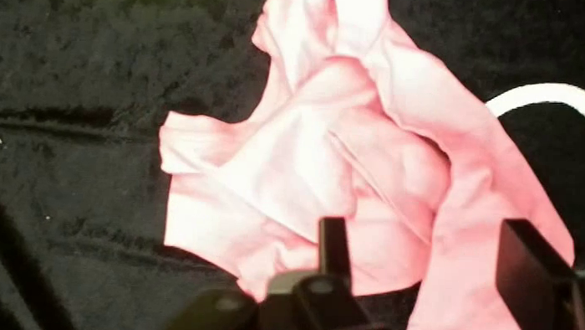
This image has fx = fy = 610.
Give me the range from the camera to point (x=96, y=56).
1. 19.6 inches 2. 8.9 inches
1. 19.6 inches

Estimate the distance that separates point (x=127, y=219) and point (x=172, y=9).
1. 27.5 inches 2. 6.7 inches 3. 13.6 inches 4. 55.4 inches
2. 6.7 inches

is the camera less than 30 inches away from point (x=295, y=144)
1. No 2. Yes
2. Yes

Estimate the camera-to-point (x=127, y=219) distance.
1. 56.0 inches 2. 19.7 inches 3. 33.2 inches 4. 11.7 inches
2. 19.7 inches

